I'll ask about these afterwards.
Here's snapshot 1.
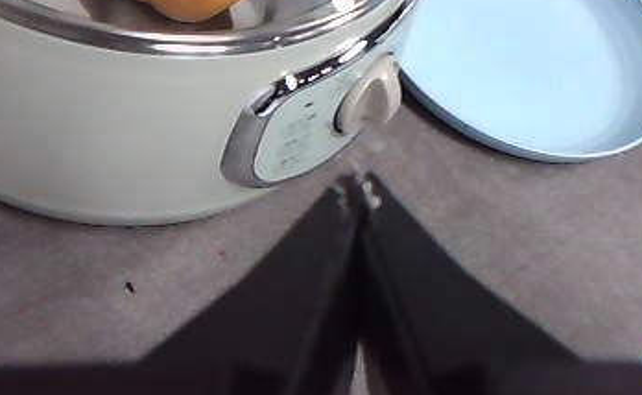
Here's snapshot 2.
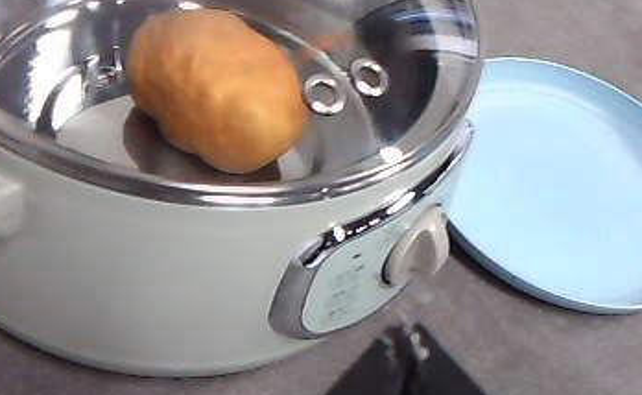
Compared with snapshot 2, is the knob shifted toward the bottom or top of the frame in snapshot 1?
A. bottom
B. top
B.
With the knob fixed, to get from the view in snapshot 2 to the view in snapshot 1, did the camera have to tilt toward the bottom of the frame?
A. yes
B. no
A.
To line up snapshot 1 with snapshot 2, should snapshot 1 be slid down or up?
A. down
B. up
A.
